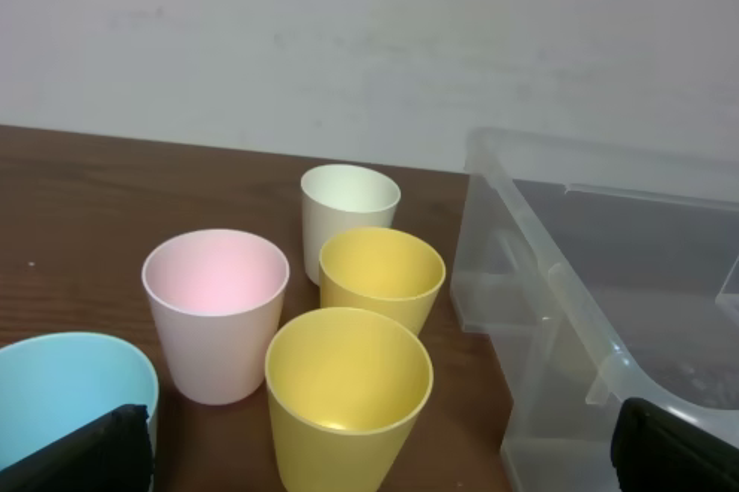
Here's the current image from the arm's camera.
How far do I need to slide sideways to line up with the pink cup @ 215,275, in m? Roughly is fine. 0.10m to the left
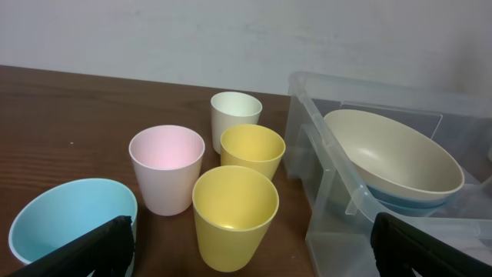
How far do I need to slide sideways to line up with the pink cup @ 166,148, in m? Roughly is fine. 0.10m to the left
